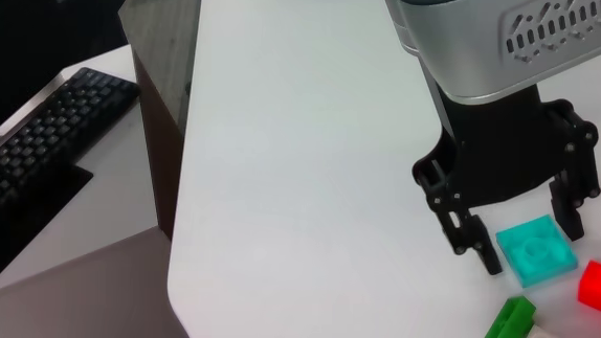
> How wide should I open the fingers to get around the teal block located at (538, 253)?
about 3.3 cm
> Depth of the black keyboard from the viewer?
about 75.0 cm
